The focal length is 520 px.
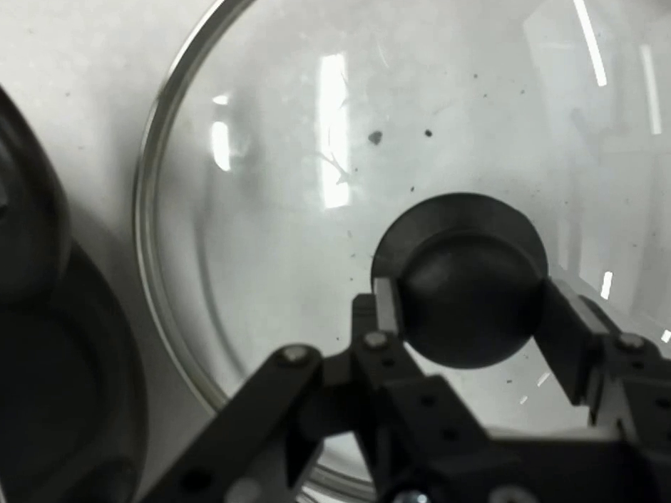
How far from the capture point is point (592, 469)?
0.09 meters

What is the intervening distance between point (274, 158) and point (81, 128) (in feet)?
0.30

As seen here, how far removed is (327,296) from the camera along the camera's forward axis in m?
0.24

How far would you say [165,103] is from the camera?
0.21 meters

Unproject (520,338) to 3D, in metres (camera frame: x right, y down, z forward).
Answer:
(0.054, 0.025, 0.149)

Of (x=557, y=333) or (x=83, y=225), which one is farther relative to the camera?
(x=83, y=225)

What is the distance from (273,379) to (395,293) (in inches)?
2.13

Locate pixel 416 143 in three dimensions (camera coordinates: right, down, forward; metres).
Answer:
(0.034, -0.046, 0.219)

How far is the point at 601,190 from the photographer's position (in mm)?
208

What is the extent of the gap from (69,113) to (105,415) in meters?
0.14

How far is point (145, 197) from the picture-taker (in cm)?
21.9

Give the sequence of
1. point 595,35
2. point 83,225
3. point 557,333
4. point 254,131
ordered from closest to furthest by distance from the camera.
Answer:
point 557,333 < point 595,35 < point 254,131 < point 83,225

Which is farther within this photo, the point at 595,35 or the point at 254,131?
the point at 254,131

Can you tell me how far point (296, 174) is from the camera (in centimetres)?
23.3

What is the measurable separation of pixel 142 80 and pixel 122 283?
97 mm

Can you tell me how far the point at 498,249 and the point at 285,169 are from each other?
117 mm

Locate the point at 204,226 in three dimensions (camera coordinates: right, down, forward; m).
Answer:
(-0.061, -0.011, 0.249)

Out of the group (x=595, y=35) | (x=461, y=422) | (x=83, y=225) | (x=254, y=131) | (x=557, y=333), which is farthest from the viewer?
(x=83, y=225)

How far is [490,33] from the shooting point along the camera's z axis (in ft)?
0.67

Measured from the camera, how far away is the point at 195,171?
9.59 inches

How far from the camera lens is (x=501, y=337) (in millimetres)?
148

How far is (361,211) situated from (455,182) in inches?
1.68

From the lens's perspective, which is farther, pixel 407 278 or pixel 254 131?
pixel 254 131
